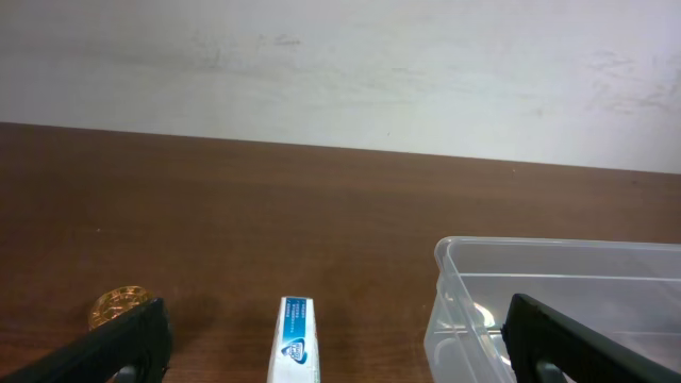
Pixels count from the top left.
Camera distance of the surface at <289, 277>?
Its depth is about 34.2 centimetres.
Find the distance between the surface at <181, 117> and the surface at <469, 233>.
Looks like 49.5 centimetres.
What is the depth value of the surface at <469, 233>?
I'd say 44.3 centimetres.
